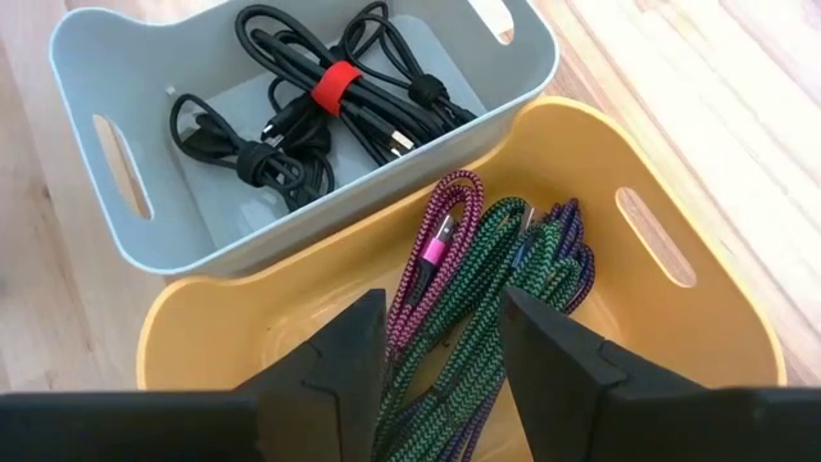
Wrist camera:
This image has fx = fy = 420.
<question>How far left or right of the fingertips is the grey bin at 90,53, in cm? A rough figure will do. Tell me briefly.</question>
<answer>Looks like 16 centimetres to the left.</answer>
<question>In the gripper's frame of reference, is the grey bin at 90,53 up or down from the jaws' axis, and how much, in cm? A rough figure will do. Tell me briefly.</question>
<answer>Move the gripper 7 centimetres up.</answer>
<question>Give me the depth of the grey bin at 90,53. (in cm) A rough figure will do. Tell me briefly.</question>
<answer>Depth: 19 centimetres.</answer>
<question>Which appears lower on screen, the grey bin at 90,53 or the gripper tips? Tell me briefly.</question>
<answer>The gripper tips are lower in the 2D image.</answer>
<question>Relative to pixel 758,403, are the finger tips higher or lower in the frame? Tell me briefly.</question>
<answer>In the frame, the finger tips appear higher than pixel 758,403.</answer>
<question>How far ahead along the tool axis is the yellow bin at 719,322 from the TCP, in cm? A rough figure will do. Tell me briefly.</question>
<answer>Estimated 4 centimetres.</answer>
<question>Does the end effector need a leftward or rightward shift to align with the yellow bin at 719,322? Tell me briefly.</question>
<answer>Going by the photo, right.</answer>
